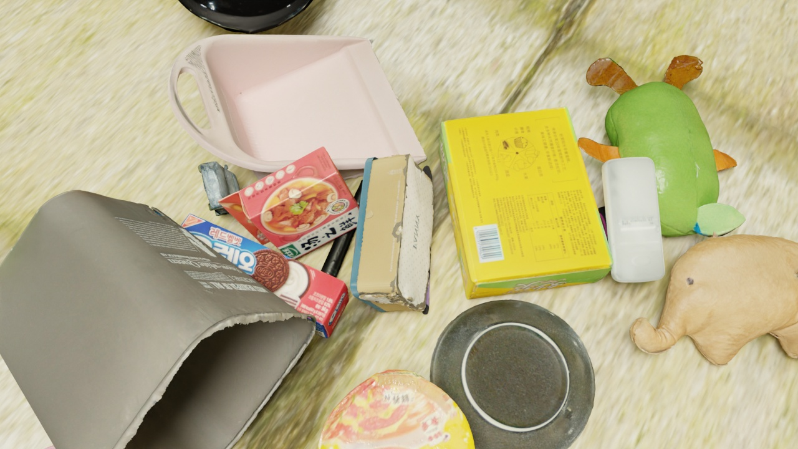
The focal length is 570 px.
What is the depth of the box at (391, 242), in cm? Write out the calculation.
Endpoints: (397, 154), (388, 311)
Real size ≈ 17.7 cm
Apparent size = sqrt((397 - 388)^2 + (311 - 154)^2) = 157 px
Distance from the camera = focal length * real size / apparent size = 570 * 17.7 / 157 = 64.3 cm
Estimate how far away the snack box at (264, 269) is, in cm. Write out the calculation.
Endpoints: (188, 214), (334, 327)
Real size ≈ 20.9 cm
Apparent size = sqrt((334 - 188)^2 + (327 - 214)^2) = 185 px
Distance from the camera = focal length * real size / apparent size = 570 * 20.9 / 185 = 64.4 cm
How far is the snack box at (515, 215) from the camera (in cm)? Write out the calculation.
Endpoints: (511, 113), (540, 289)
Real size ≈ 21.0 cm
Apparent size = sqrt((540 - 511)^2 + (289 - 113)^2) = 178 px
Distance from the camera = focal length * real size / apparent size = 570 * 21.0 / 178 = 67.2 cm
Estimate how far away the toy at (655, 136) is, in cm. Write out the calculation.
Endpoints: (676, 56), (676, 236)
Real size ≈ 21.7 cm
Apparent size = 236 - 56 = 180 px
Distance from the camera = focal length * real size / apparent size = 570 * 21.7 / 180 = 68.7 cm
